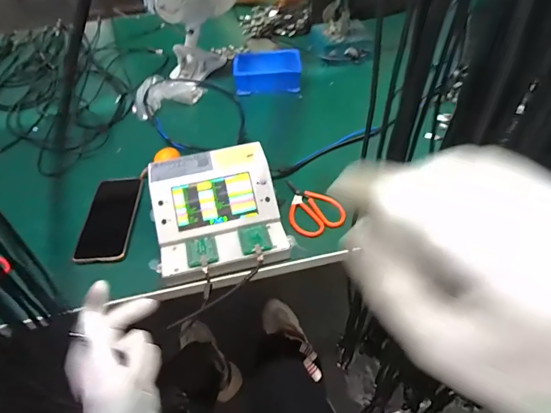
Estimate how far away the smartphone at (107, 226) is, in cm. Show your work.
Edges: (118, 179), (96, 263)
Real span across the line of sight ~ 13.8 cm
Span in pixels = sqrt((118 - 96)**2 + (263 - 179)**2) = 87 px
Focal length ~ 370 px
Distance from the camera = focal length * real span / span in pixels = 370 * 13.8 / 87 = 58.7 cm
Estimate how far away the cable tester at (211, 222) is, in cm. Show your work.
Edges: (158, 271), (292, 242)
Real span across the line of sight ~ 19.6 cm
Span in pixels = sqrt((292 - 158)**2 + (271 - 242)**2) = 137 px
Distance from the camera = focal length * real span / span in pixels = 370 * 19.6 / 137 = 52.9 cm
